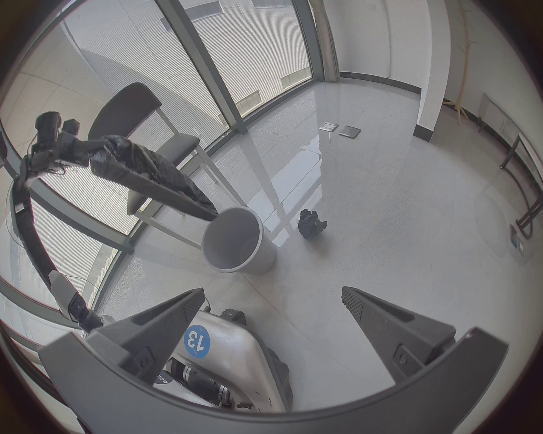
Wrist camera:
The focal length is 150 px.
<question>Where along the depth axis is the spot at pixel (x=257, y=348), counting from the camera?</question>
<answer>About 301 mm.</answer>
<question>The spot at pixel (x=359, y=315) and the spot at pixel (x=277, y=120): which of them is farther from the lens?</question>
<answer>The spot at pixel (x=277, y=120).</answer>
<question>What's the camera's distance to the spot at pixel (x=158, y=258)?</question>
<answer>About 850 mm.</answer>
